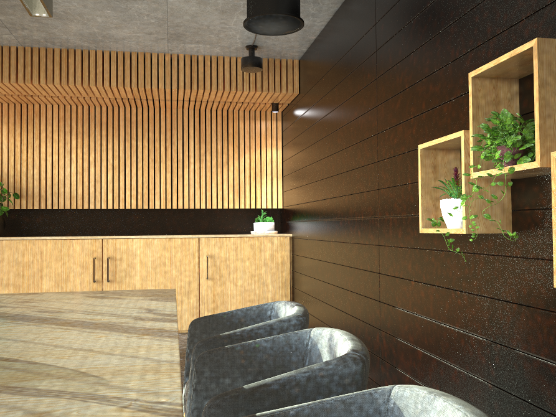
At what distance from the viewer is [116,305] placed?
3.16 meters

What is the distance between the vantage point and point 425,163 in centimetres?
308

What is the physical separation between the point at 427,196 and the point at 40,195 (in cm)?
597

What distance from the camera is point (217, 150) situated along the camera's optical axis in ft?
26.1

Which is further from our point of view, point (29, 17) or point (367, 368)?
point (29, 17)

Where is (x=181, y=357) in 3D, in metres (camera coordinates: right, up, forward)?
(-1.02, -1.57, 5.81)

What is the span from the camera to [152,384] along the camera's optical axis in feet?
5.08

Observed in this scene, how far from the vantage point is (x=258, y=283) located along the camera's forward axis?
24.2 ft

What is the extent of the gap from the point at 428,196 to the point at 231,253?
14.9 ft

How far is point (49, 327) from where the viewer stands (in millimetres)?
2474

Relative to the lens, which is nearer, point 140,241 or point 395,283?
point 395,283

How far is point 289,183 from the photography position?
25.1ft

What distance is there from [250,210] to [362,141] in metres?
3.72

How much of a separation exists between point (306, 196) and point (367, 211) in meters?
2.15

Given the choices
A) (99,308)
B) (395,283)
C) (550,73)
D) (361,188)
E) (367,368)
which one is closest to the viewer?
(367,368)

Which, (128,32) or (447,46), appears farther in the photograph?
(128,32)

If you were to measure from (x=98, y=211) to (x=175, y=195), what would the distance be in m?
1.11

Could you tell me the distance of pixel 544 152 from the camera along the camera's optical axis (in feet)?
6.83

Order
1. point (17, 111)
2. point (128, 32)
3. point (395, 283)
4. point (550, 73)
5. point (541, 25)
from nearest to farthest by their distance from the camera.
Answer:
point (550, 73)
point (541, 25)
point (395, 283)
point (128, 32)
point (17, 111)

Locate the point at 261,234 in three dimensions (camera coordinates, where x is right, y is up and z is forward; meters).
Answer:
(-0.22, -0.35, 7.39)

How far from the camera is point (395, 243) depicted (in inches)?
159

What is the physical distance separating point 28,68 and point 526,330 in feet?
19.7

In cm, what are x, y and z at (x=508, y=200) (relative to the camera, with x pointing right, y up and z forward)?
(110, 4, 265)
